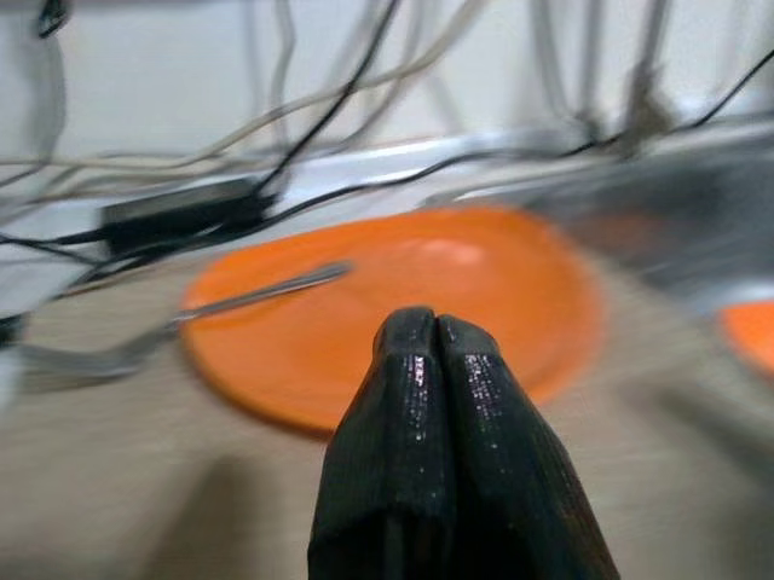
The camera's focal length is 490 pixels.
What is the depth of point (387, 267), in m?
0.328
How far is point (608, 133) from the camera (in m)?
0.561
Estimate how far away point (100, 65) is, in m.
0.387
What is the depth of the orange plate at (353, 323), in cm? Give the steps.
Physical size ~ 22.2 cm
Opposite edges: (187, 346), (594, 291)
Size in pixels = sqrt((594 - 187)**2 + (346 - 291)**2) = 411 px
Distance = focal length * physical size / size in pixels = 490 * 22.2 / 411 = 26.5 cm
